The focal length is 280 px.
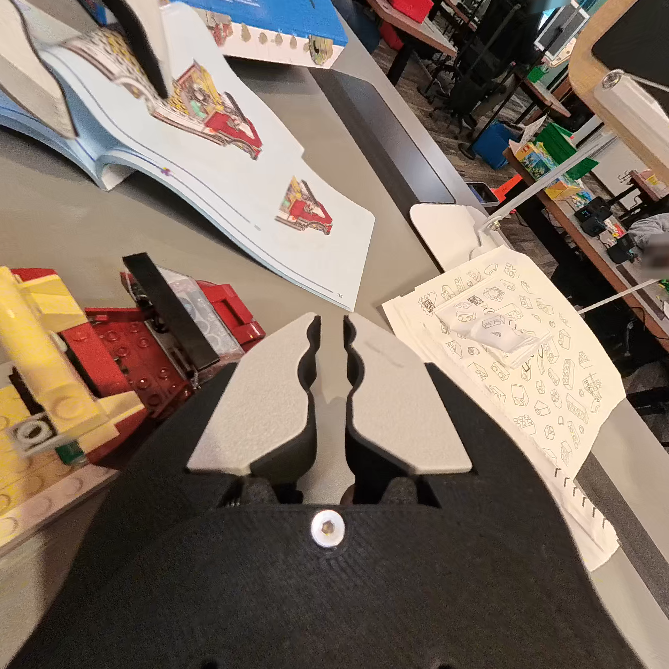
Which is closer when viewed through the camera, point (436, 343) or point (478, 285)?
point (436, 343)

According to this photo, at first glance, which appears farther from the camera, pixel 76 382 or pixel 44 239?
pixel 44 239

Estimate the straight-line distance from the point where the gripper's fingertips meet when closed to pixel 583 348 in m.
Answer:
0.275

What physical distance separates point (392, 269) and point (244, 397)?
0.208 m

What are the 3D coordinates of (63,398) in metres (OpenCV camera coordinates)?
(-0.064, 0.015, 0.067)

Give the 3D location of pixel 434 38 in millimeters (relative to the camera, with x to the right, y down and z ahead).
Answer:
(641, -1899, 1803)

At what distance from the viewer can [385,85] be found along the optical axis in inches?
18.49

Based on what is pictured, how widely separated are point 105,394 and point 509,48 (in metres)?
4.012

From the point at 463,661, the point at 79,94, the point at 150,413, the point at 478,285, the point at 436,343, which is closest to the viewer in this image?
the point at 463,661

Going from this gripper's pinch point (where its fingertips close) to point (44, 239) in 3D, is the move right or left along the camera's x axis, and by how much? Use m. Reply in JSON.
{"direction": "left", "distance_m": 0.148}

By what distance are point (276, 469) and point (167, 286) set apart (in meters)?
0.073

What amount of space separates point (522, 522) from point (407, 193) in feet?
1.153

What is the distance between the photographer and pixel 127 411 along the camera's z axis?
0.081 metres

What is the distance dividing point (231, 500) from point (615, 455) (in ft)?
1.244

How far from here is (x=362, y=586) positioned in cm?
4.3

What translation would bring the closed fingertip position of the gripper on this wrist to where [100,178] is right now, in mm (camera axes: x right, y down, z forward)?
(-135, -83, 19)

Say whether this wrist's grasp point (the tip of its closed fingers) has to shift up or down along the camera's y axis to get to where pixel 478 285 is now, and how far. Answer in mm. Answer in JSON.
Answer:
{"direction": "up", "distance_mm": 37}

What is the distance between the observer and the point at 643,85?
0.786 feet

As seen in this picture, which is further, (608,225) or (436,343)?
(608,225)

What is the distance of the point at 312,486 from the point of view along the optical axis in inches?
5.79

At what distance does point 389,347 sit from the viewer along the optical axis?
10.2cm

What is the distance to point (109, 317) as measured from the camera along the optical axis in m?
0.113

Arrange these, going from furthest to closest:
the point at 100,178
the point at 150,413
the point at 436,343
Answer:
the point at 436,343 > the point at 100,178 > the point at 150,413

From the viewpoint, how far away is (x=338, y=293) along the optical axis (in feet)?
0.700

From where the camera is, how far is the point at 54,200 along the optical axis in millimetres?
155

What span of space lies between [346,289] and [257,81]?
0.877 ft

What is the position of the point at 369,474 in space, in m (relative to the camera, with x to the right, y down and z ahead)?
(0.009, 0.036, 0.072)
